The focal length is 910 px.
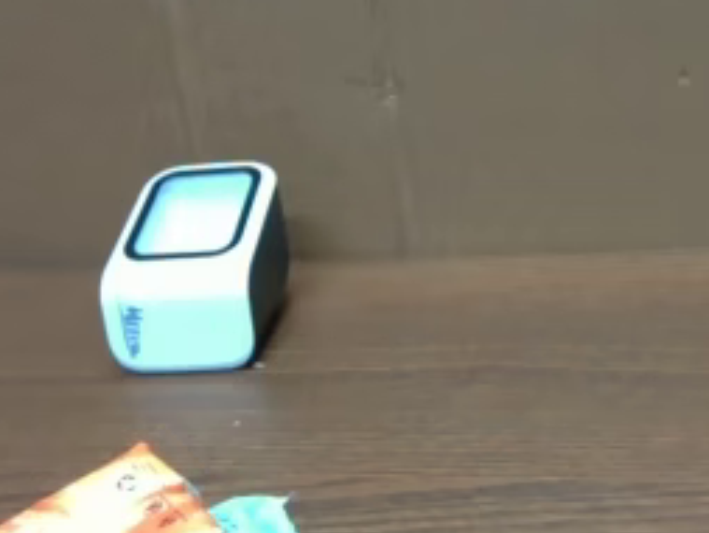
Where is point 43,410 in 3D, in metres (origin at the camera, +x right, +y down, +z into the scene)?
(-0.172, 0.081, 0.533)

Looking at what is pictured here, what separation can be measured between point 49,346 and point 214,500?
0.754 feet

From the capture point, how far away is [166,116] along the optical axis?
0.665 meters

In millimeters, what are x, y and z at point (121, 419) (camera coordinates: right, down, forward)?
(-124, 83, 511)

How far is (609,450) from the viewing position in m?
0.410

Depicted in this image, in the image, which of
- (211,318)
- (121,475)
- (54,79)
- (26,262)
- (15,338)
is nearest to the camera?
(121,475)

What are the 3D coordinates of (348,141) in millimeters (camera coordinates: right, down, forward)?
(-2, -85, 632)

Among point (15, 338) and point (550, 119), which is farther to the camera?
point (15, 338)

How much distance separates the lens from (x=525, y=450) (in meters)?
0.421

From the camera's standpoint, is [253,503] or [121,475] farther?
[253,503]

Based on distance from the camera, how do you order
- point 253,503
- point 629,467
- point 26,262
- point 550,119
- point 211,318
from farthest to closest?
point 26,262
point 550,119
point 211,318
point 629,467
point 253,503

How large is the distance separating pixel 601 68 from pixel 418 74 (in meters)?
0.118

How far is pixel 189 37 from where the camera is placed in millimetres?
635

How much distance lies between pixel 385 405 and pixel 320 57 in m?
0.253

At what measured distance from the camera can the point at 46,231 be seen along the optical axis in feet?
2.421

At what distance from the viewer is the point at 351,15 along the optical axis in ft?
1.952

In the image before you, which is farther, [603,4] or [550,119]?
[550,119]

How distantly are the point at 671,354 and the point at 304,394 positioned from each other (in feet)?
0.663

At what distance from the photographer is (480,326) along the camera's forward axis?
0.541 metres

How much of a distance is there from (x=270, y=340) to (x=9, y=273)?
0.282 metres

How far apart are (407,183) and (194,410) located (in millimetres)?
222

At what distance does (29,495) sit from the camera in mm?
458

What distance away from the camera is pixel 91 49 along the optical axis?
2.168ft
